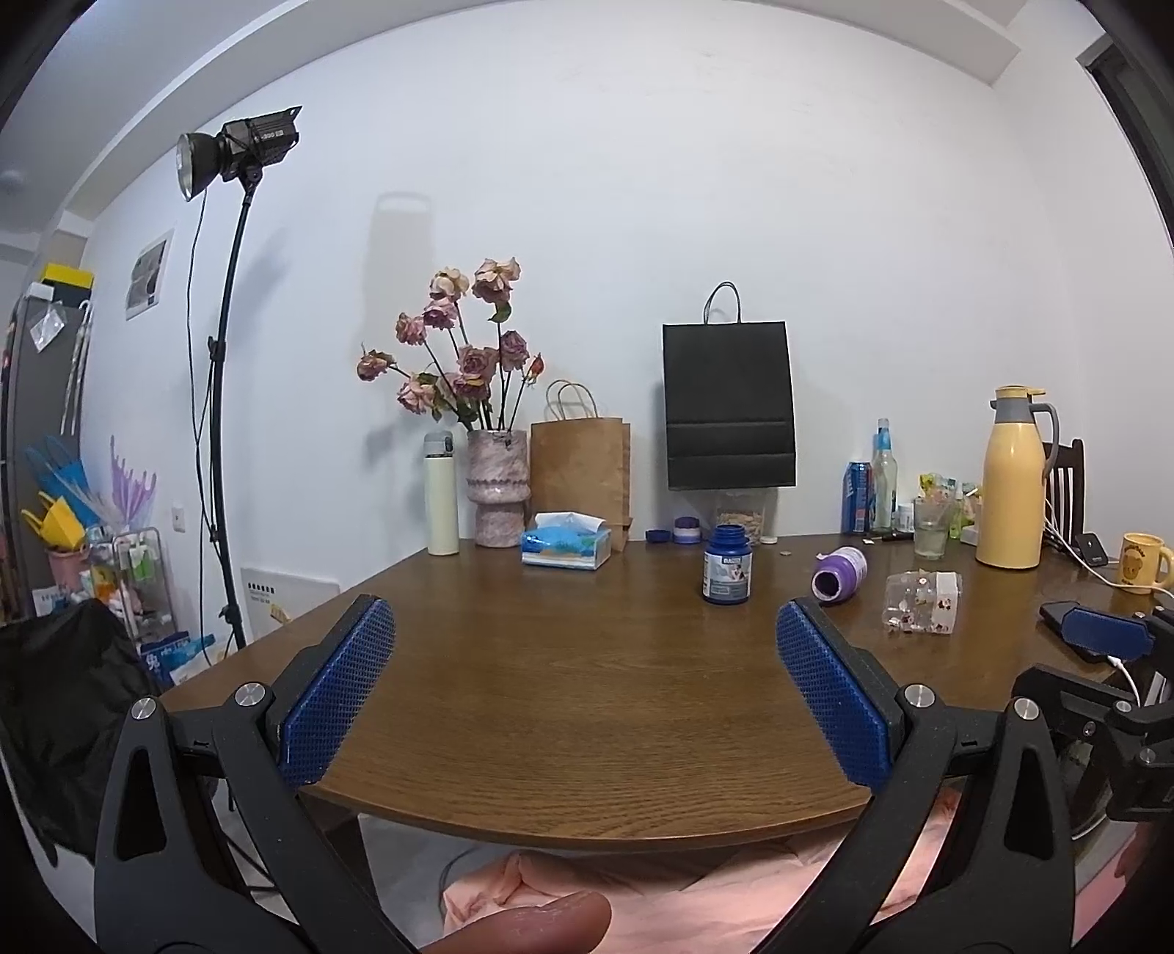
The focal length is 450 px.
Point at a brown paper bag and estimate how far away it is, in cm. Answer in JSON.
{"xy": [580, 459], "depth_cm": 91.6}
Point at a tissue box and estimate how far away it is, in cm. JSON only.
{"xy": [577, 541], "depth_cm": 74.3}
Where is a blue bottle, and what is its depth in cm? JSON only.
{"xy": [727, 555], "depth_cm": 54.9}
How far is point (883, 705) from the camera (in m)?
0.061
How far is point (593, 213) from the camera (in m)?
0.954
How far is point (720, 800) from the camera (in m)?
0.207
